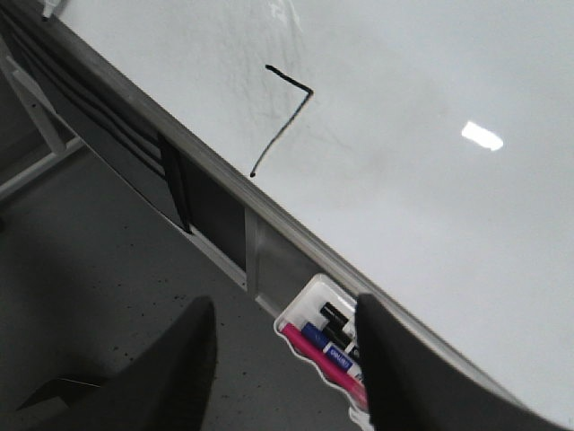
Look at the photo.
Operator: Please say whether the whiteboard at [430, 198] lies to the right of the robot's hand. Yes or no?
Robot: Yes.
Operator: How far is the whiteboard at [430, 198] beyond where the jaws currently end, along the gripper axis (inches)? Digits only.
Robot: 7.3
